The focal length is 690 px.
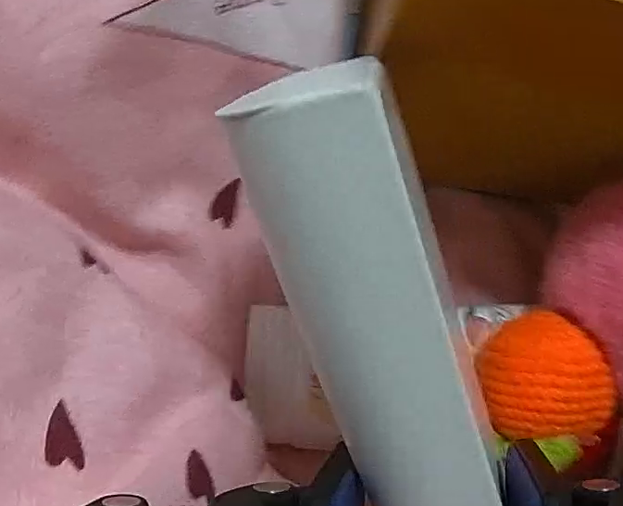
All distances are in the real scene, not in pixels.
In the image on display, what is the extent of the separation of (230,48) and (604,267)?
13.2 centimetres

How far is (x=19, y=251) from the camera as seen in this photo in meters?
0.150

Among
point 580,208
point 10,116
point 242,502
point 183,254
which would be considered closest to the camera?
point 242,502

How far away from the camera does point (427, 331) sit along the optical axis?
10.9cm

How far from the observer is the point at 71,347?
0.152m

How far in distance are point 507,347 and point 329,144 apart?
112mm

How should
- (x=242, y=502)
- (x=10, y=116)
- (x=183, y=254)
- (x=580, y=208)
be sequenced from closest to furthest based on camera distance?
1. (x=242, y=502)
2. (x=10, y=116)
3. (x=183, y=254)
4. (x=580, y=208)

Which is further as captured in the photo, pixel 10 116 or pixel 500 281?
pixel 500 281

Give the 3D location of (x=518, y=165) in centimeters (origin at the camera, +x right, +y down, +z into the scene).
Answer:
(6.9, -3.0, 22.2)

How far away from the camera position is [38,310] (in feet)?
0.490

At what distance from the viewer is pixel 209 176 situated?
20.2 centimetres

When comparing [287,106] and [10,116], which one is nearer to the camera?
[287,106]

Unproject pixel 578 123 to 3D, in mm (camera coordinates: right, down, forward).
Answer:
(77, -39, 188)

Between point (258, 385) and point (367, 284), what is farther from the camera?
point (258, 385)

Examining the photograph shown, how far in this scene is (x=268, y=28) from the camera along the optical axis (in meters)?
0.199

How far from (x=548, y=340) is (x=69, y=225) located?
0.136 meters

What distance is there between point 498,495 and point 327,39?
15.0 centimetres

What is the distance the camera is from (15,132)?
16.2 centimetres

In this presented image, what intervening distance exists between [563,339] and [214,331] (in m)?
0.100

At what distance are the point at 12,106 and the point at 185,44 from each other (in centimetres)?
5.1

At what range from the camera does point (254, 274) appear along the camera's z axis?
0.639 ft

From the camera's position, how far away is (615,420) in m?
0.190

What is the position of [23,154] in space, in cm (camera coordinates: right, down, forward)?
(-7.4, -2.5, 16.2)
